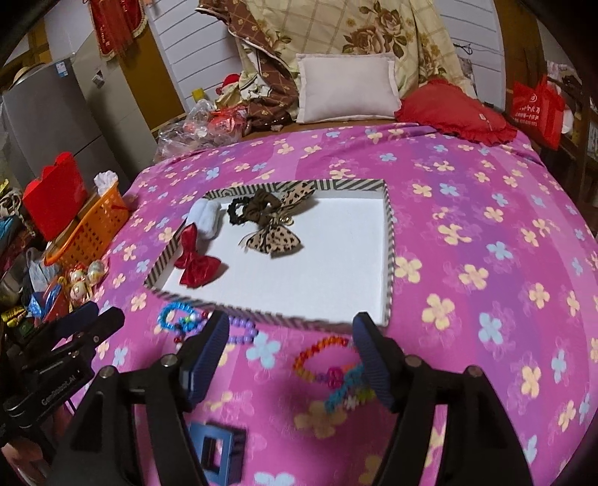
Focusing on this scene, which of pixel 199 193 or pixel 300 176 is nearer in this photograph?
pixel 300 176

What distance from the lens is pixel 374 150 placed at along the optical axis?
0.443 meters

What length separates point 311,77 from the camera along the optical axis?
718 millimetres

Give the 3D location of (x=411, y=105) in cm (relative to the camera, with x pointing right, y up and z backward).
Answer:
(40.7, 49.6, -55.5)

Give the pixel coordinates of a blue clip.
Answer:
(237, 456)

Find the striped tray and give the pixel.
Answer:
[388, 239]

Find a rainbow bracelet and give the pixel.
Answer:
(325, 354)

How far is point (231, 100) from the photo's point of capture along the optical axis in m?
0.849

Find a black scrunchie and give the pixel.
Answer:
(232, 211)

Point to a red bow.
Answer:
[196,267]

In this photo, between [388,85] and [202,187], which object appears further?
[388,85]

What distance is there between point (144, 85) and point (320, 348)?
158.8 centimetres

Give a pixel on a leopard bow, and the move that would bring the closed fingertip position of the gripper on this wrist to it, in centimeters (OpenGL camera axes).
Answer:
(274,239), offset (-2.0, 5.9, -18.4)

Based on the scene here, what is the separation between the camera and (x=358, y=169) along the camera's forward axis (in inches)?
16.04

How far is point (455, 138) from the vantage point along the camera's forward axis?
428 mm

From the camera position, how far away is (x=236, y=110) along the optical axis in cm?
81.7

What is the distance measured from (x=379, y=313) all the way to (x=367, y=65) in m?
0.944

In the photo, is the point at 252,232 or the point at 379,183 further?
the point at 252,232

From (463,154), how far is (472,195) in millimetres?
178

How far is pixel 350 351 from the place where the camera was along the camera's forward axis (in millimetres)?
202

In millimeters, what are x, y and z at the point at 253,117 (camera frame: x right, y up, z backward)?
(-138, 553, -786)

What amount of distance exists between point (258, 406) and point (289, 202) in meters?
0.277

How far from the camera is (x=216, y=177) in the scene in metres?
0.545
